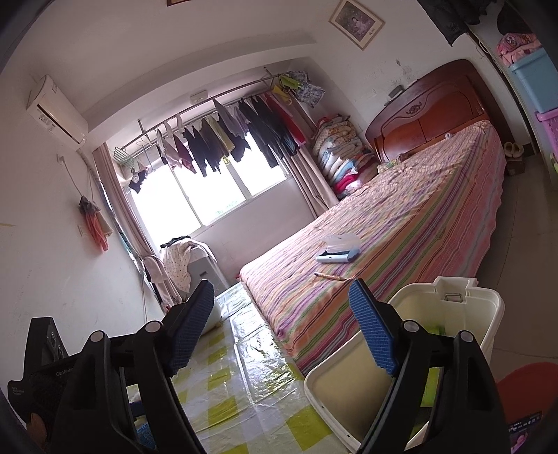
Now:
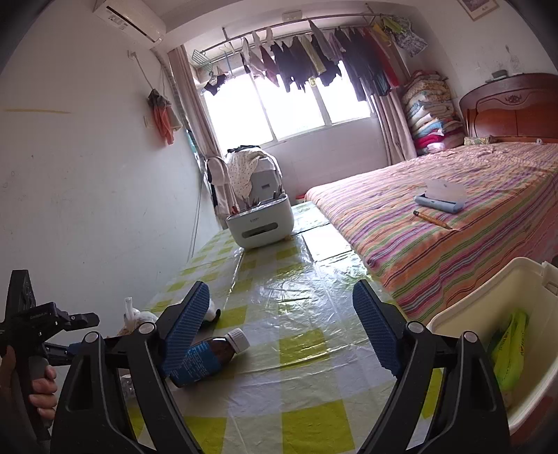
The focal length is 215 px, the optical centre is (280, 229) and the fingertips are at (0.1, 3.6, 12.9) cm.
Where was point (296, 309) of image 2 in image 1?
[219, 385]
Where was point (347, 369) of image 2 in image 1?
[250, 421]
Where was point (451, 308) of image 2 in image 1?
[325, 361]
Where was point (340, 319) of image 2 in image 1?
[247, 386]
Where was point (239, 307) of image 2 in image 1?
[182, 391]
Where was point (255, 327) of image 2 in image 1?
[193, 403]
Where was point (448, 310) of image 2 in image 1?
[321, 364]
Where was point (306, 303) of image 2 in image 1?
[226, 379]
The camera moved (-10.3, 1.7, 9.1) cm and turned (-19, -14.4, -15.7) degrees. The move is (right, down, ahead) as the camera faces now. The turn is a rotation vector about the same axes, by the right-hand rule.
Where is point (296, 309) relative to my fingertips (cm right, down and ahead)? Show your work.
Match in image 1: (219, 385)
Lens distortion: too large to triangulate
Estimated depth ~ 30.5 cm
Right of the camera ~ 2.4 cm
Down from the camera ~ 12.0 cm
From the fingertips = (right, down, depth) - fingertips = (2.4, 12.0, 30.5) - (0.1, 3.6, 12.9) = (2.3, 8.4, 17.6) cm
Between the fingers? no
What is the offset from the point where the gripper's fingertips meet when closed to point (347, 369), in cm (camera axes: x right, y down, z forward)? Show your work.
Match in image 1: (250, 421)
Lens distortion: too large to triangulate
Estimated depth ~ 17.1 cm
Right of the camera ~ 6.6 cm
Down from the camera ~ 13.8 cm
From the fingertips = (right, down, depth) - fingertips = (6.6, 13.8, 17.1) - (0.1, 3.6, 12.9) = (6.5, 10.2, 4.2) cm
Between the fingers? no
